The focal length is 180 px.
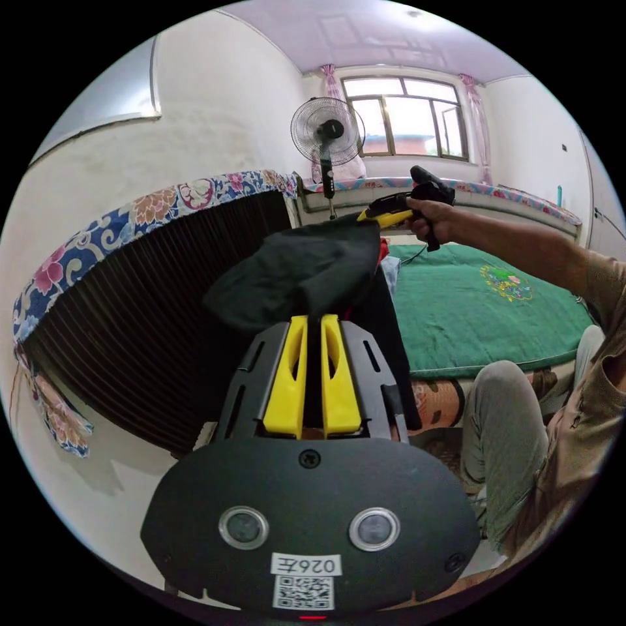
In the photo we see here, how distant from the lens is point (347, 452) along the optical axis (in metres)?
0.048

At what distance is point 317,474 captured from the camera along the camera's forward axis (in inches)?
1.67

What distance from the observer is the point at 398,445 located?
48 mm

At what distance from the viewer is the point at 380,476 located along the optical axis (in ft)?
0.133

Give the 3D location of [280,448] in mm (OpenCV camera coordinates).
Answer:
(-11, 41, 49)

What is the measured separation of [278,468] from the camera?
0.044 m

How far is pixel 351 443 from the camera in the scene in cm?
5.0

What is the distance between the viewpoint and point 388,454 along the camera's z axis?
0.152 ft

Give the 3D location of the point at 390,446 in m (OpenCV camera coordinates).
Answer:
(0.025, 0.041, 0.048)

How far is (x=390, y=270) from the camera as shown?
0.445 m

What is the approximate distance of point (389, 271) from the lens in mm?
444
